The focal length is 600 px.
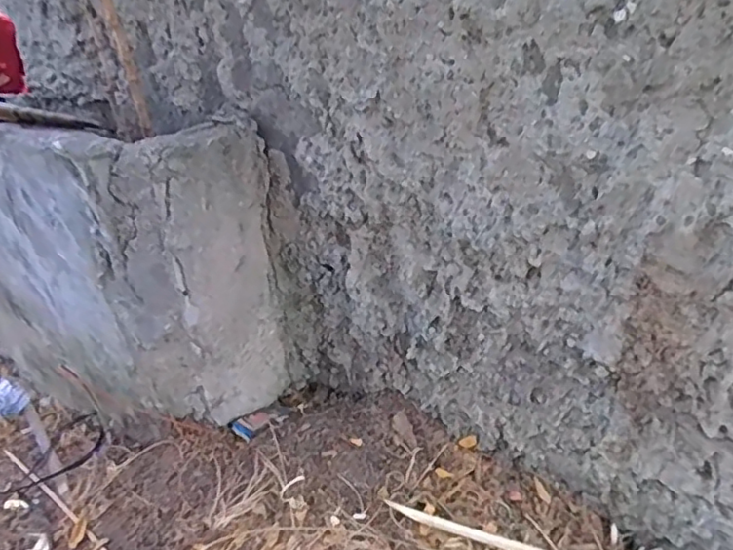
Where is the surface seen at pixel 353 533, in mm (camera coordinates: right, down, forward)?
(-20, 411, 934)

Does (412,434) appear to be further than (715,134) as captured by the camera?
Yes

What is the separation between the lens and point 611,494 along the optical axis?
0.94m

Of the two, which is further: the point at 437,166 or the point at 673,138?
the point at 437,166

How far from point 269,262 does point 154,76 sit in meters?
0.39

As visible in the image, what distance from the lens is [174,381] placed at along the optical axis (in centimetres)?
103.3

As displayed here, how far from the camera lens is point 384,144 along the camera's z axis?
0.89 meters

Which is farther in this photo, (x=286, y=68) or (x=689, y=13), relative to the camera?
(x=286, y=68)

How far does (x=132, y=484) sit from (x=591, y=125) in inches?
37.55

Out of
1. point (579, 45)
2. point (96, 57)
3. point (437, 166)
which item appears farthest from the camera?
point (96, 57)

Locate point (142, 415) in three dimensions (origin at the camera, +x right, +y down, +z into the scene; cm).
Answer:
(-41.8, 26.5, 111.9)

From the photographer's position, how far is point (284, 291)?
3.788 feet

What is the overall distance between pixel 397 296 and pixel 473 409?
0.24 m

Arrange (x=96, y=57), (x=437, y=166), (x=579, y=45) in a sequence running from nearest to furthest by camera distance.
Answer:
(x=579, y=45), (x=437, y=166), (x=96, y=57)

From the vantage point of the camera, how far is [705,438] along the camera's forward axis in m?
0.81

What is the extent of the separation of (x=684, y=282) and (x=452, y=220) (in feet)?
1.05

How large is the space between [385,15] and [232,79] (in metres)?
0.33

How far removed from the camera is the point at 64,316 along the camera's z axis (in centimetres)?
108.7

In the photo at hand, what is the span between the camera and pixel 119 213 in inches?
35.74

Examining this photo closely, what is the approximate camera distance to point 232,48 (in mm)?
981

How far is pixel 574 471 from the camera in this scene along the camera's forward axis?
0.97 meters

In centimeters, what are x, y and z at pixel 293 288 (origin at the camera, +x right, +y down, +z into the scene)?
(-13.6, 2.6, 112.9)

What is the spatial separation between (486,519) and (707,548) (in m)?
0.34
